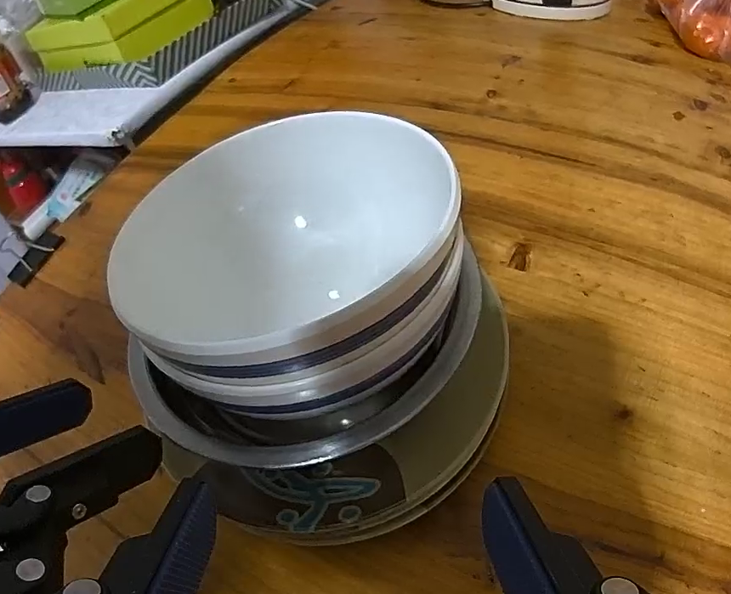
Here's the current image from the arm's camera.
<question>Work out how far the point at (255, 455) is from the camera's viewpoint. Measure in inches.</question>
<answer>It's about 5.7 inches away.</answer>
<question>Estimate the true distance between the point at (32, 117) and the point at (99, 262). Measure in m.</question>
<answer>Close to 0.442 metres.</answer>
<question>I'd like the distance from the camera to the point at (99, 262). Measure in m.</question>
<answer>It's about 0.323 metres away.</answer>
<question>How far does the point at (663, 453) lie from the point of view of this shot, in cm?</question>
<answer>It's 17.8 centimetres away.</answer>
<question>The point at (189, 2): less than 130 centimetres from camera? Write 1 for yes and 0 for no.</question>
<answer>1</answer>
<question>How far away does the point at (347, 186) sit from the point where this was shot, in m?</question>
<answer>Depth: 0.188 metres.</answer>
